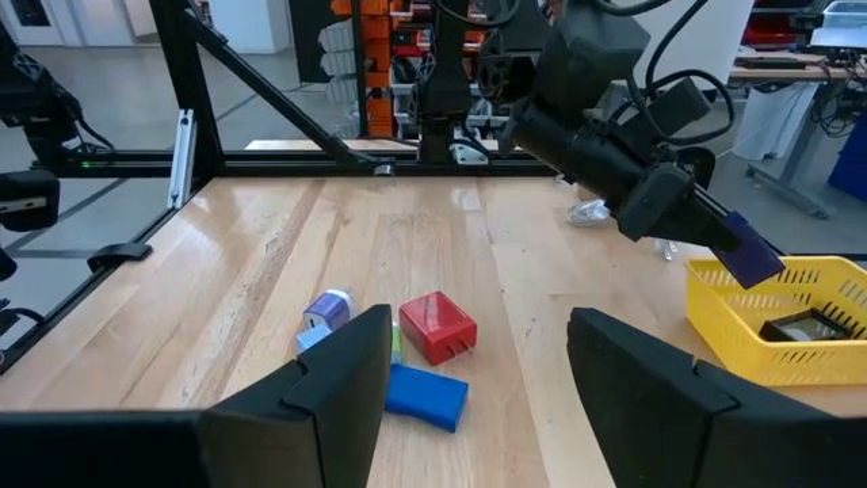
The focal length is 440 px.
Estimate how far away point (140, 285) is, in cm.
45.2
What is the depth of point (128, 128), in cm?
297.5
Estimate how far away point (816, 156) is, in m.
2.754
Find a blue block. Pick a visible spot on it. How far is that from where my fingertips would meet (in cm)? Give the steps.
Where the fingertips would meet: at (478, 320), depth: about 10.9 cm
Blue block: at (745, 244), depth: about 35.3 cm
Ahead = object depth - fingertip depth = 35.3 - 10.9 = 24.4 cm
Right of the fingertips: about 24.2 cm
Down from the fingertips: about -1.9 cm
Distance = sqrt(ahead^2 + right^2 + down^2) = sqrt(24.4^2 + 24.2^2 + (-1.9)^2) = 34.4 cm
